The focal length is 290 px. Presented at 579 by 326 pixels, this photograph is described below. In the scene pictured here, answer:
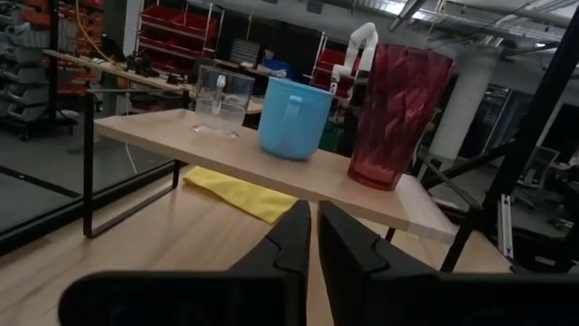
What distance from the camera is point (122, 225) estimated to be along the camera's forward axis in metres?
0.398

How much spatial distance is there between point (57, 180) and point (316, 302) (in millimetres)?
2257

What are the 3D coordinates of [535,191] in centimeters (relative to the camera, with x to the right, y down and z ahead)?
(363.8, 38.1, 432.8)

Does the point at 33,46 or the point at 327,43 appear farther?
the point at 327,43

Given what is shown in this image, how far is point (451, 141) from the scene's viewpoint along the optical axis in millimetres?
4796

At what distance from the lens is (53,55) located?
2298mm

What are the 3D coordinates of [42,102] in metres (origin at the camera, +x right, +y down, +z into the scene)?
(-2.092, -0.531, 2.435)

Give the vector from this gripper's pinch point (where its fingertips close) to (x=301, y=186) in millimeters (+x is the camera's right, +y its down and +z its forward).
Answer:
(0, 2, 184)

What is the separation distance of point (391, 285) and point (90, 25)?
3923mm

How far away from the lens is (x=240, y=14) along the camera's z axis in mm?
4152

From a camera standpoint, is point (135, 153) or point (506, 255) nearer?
point (506, 255)

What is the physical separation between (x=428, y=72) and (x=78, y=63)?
277.1 centimetres

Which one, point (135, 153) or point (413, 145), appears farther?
point (135, 153)

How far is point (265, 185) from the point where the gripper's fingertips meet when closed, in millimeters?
192

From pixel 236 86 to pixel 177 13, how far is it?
4236 mm

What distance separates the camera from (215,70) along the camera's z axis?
357 mm

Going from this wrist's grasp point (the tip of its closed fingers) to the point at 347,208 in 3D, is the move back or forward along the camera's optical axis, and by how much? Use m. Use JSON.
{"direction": "forward", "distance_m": 0.176}

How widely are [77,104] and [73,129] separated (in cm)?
31.6

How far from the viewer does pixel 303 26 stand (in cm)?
418.4

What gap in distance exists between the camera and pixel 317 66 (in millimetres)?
3934

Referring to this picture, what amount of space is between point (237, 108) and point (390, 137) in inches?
7.59

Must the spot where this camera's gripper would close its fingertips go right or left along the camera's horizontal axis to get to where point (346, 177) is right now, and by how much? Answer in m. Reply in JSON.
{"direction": "right", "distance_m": 0.057}

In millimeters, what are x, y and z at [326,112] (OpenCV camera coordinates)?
(42, -65, 359)

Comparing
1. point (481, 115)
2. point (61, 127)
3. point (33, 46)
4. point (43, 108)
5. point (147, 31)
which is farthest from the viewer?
point (481, 115)

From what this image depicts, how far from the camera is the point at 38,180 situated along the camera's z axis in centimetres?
188.6

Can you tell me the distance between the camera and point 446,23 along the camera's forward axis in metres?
4.422

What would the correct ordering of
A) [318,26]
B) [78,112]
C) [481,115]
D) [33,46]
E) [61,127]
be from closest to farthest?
[33,46]
[61,127]
[78,112]
[318,26]
[481,115]
